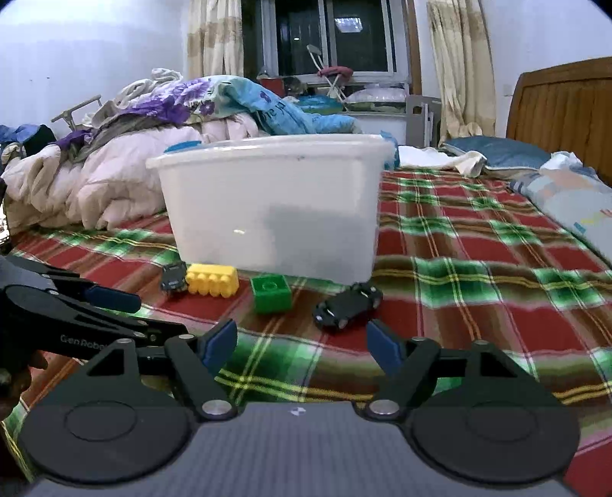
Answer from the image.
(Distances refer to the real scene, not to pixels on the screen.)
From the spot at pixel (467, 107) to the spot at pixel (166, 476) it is 217.2 cm.
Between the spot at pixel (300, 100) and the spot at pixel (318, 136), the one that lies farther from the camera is the spot at pixel (300, 100).
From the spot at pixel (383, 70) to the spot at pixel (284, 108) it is 214.0 cm.
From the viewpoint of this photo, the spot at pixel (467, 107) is 152.6 cm away.
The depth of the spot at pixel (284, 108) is 69.4 cm.
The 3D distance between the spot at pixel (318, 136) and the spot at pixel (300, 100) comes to 196.8 cm.
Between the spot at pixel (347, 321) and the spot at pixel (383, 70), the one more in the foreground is the spot at pixel (347, 321).
